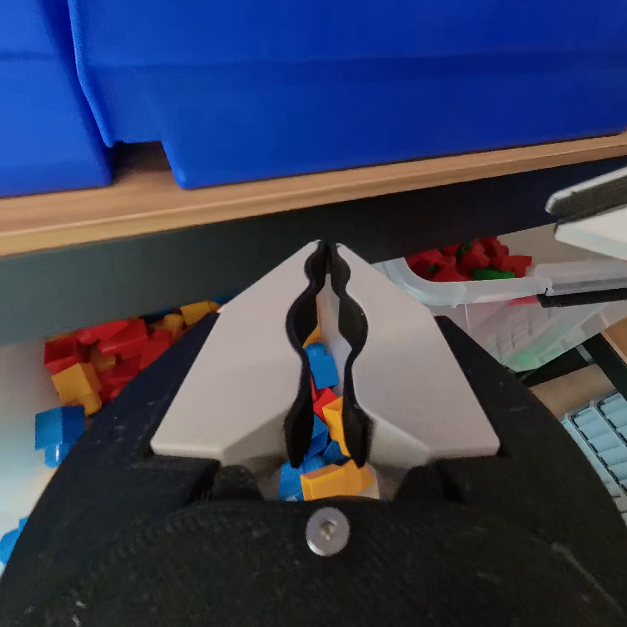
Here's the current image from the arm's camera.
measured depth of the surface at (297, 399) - 8 centimeters
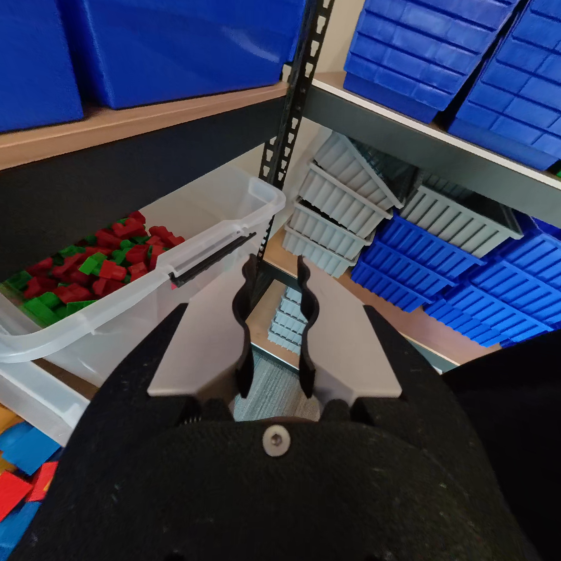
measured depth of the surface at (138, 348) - 8 centimeters
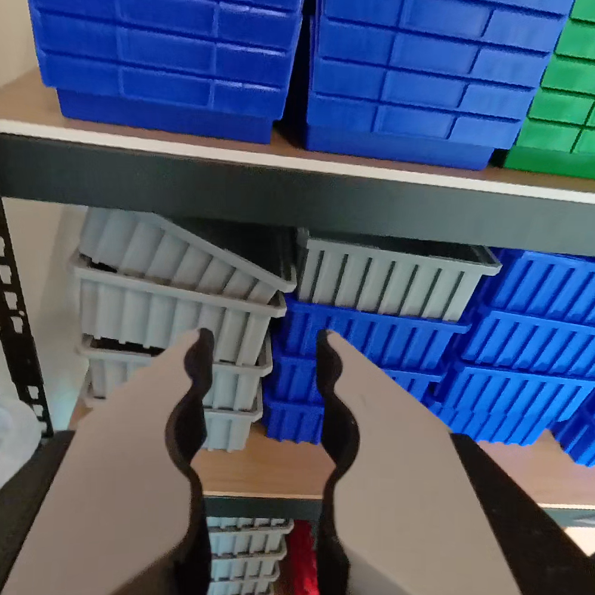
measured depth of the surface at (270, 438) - 82 centimeters
